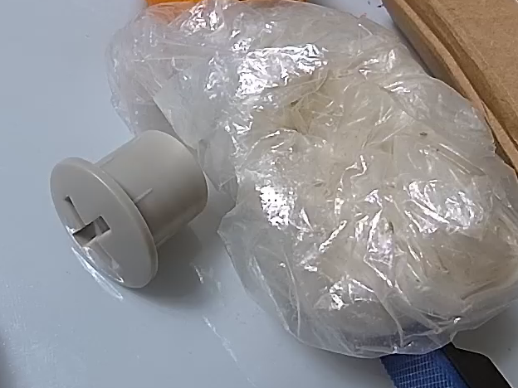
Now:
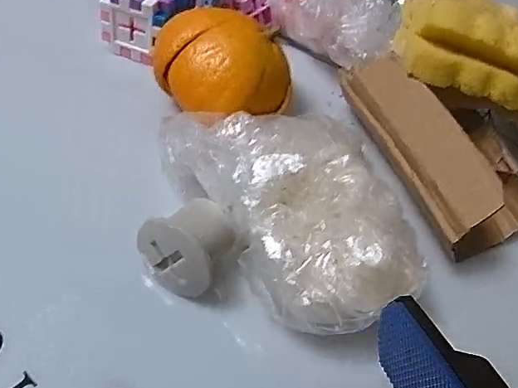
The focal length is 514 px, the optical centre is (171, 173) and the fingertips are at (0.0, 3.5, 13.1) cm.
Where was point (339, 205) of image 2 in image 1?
[388, 129]
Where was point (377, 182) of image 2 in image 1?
[447, 94]
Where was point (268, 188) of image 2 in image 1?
[265, 104]
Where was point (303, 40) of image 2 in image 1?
out of view
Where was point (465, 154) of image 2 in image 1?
out of view
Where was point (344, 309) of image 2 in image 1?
[407, 314]
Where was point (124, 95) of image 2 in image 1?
out of view
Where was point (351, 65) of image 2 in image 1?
out of view
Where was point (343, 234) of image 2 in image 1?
[400, 178]
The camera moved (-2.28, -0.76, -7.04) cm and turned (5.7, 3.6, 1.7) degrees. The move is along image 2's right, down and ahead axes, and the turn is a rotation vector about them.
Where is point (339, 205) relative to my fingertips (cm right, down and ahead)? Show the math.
Match in image 1: (388, 129)
Lens distortion: too large to triangulate
Depth by eye ≈ 16.3 cm
Right of the camera ≈ 5.5 cm
Down from the camera ≈ 1.1 cm
Offset = (right, down, depth) - fingertips = (5.5, 1.1, 16.3) - (0.0, 3.5, 13.1) = (5.5, -2.4, 3.2) cm
If I closed now, would that point be between the fingertips? no
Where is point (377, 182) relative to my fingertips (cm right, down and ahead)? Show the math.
Match in image 1: (447, 94)
Lens distortion: too large to triangulate
Depth by eye ≈ 16.8 cm
Right of the camera ≈ 7.1 cm
Down from the camera ≈ 0.3 cm
Offset = (right, down, depth) - fingertips = (7.1, 0.3, 16.8) - (0.0, 3.5, 13.1) = (7.1, -3.2, 3.7) cm
If I closed now, would that point be between the fingertips? no
